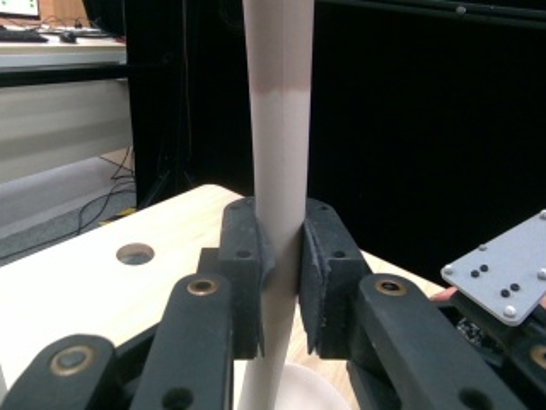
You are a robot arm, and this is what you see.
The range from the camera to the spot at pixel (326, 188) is 121.0 centimeters.
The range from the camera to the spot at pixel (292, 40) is 7.1 centimeters.
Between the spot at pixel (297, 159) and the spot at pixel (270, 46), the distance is 2.5 centimeters.
